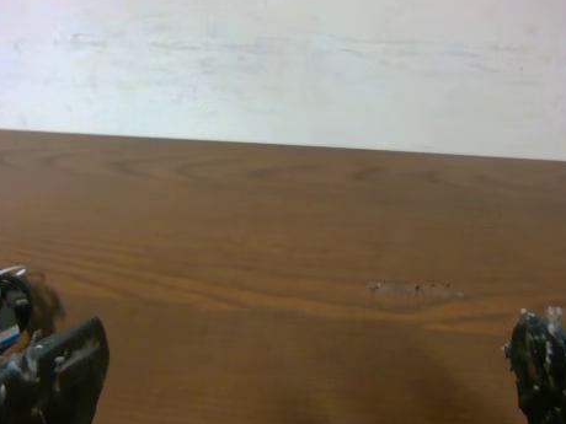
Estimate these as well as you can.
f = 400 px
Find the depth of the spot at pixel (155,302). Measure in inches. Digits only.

13.3

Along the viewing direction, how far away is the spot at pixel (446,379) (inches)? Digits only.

10.6

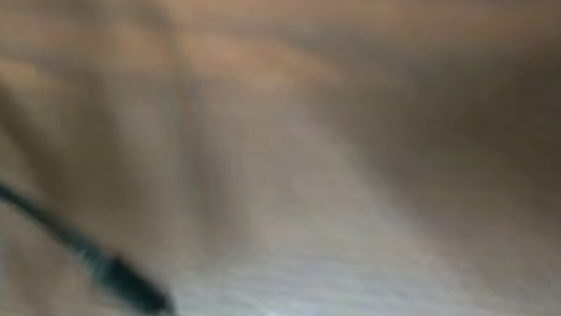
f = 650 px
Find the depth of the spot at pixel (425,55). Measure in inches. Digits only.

7.1

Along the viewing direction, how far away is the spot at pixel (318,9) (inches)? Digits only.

7.5

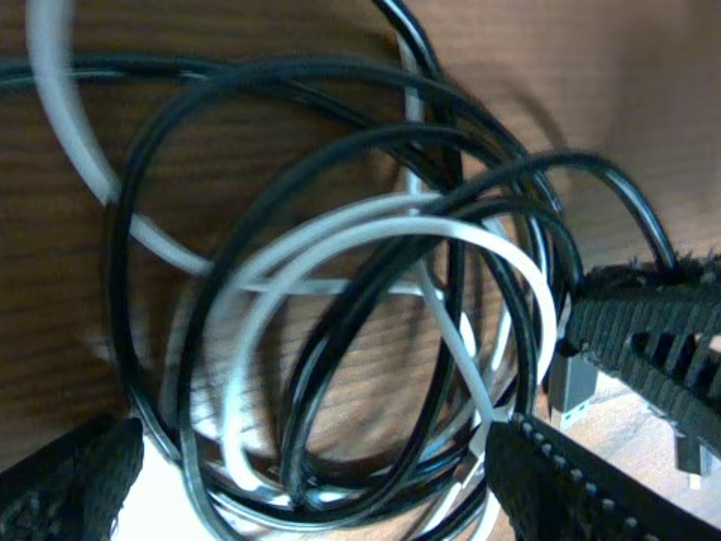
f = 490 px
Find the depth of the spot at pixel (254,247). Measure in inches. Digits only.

3.9

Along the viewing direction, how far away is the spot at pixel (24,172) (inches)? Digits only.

3.0

